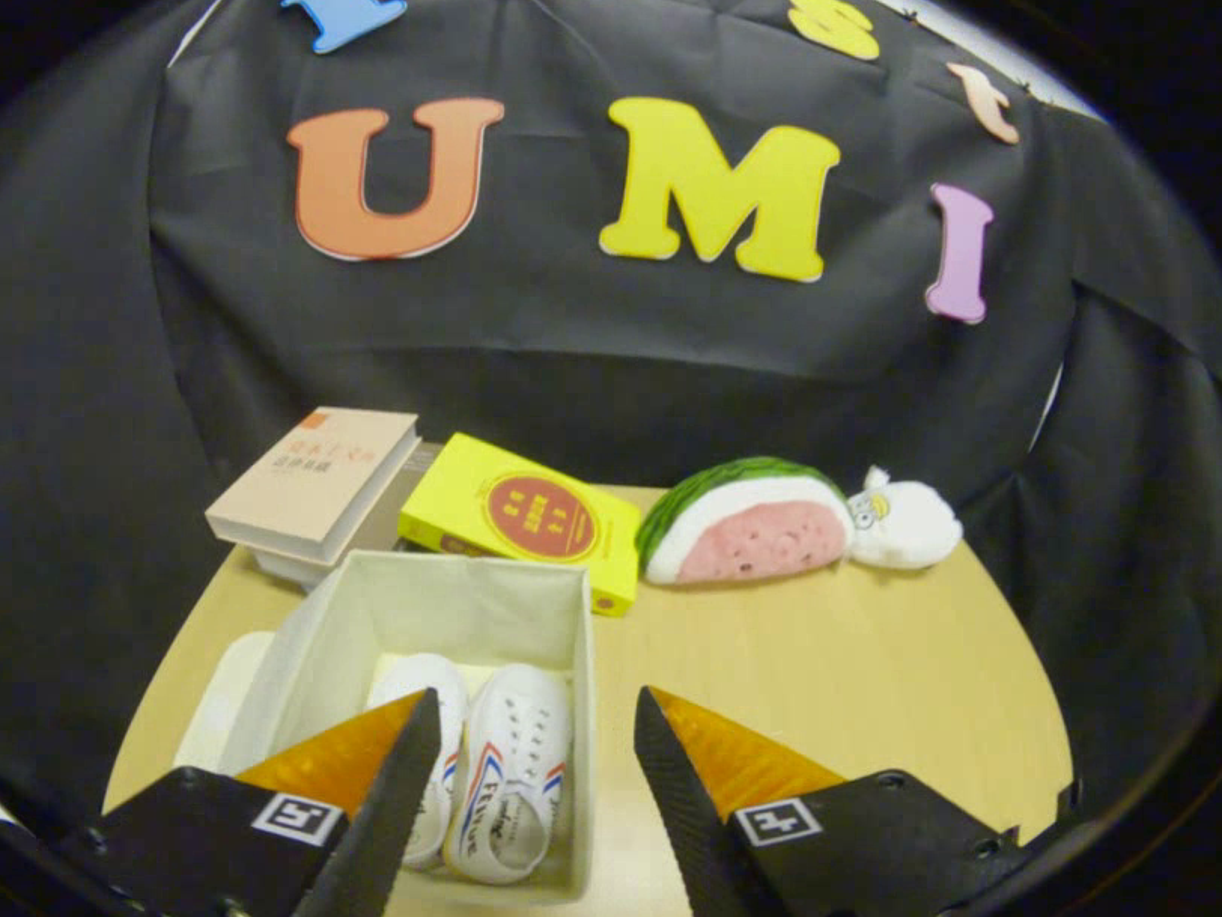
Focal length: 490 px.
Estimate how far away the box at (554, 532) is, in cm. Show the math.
Real span ≈ 25.0 cm
Endpoints: (420, 481), (637, 564)
Span in the image = √((637 − 420)² + (564 − 481)²) = 232 px
Distance = focal length × real span / span in the image = 490 × 25.0 / 232 = 52.8 cm
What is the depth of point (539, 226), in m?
0.547
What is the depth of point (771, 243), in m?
0.546
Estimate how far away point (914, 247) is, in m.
0.506
